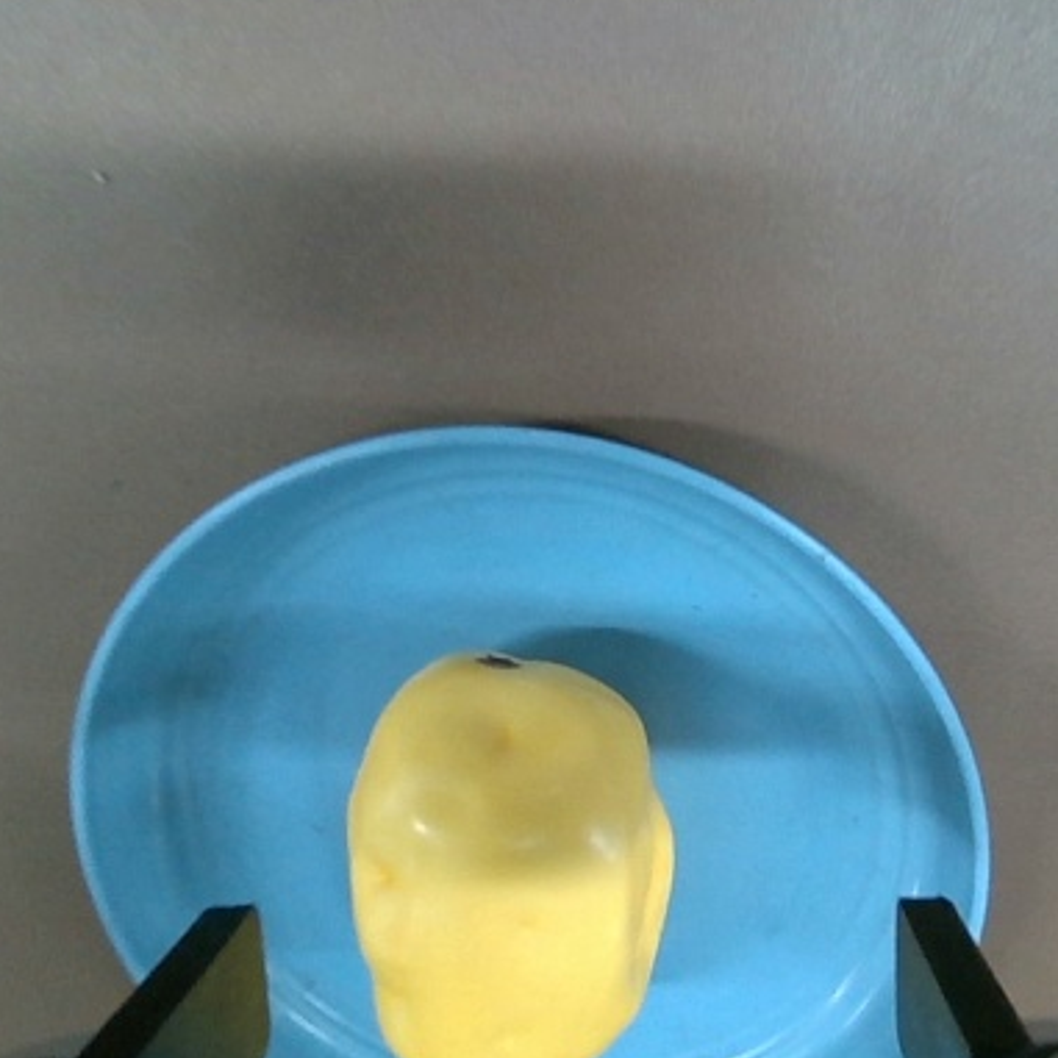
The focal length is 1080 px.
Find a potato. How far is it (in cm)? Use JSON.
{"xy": [509, 870], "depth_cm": 19.8}
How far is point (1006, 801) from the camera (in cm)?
24.3
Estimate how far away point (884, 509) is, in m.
0.223
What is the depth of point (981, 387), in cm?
21.3
